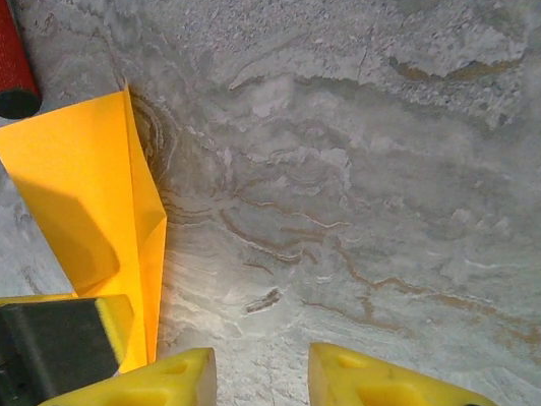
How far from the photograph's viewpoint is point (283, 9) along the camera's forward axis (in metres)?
0.171

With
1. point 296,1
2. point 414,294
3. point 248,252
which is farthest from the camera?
point 248,252

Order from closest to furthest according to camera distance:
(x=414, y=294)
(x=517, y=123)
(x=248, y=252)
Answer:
(x=517, y=123)
(x=414, y=294)
(x=248, y=252)

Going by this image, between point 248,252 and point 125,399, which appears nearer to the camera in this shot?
point 125,399

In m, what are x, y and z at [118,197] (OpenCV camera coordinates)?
(-0.091, -0.003, 0.234)

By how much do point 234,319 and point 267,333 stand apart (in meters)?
0.022

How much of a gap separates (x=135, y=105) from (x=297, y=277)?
155 millimetres

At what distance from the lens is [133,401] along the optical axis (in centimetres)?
7.0

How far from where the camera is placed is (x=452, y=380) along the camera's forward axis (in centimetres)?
13.0

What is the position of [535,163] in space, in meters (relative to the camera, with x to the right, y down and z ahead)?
(0.075, -0.011, 0.114)

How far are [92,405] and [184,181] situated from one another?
16.2cm

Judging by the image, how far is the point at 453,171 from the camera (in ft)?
0.423

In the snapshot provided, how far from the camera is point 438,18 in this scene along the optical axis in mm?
130

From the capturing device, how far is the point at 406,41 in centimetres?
13.7

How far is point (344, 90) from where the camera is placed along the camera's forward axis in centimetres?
15.3

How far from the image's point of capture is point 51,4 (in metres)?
0.326

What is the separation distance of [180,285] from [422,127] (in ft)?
0.504

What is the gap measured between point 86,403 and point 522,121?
12.9cm

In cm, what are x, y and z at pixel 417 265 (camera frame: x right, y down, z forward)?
(5.0, 2.1, 13.7)

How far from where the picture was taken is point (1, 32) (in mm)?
342

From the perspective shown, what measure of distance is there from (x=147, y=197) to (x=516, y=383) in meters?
0.193

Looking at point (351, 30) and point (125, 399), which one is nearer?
point (125, 399)
